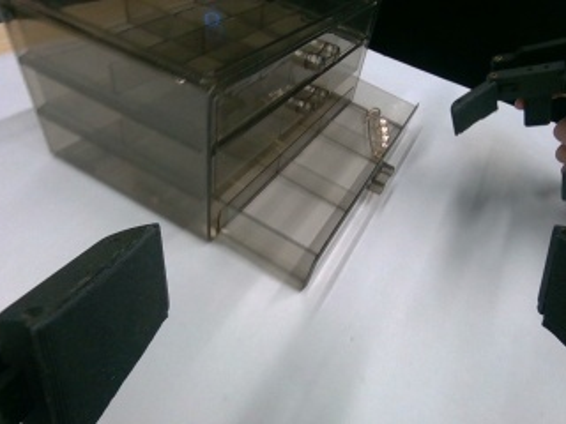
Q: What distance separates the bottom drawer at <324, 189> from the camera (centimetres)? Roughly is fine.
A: About 29 cm.
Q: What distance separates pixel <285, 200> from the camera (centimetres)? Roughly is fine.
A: About 28 cm.
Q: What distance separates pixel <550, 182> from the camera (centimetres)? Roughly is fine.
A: About 35 cm.
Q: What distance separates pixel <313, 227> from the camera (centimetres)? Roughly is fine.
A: About 26 cm.
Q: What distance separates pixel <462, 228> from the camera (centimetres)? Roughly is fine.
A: About 28 cm.
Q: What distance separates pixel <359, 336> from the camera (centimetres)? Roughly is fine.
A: About 21 cm.
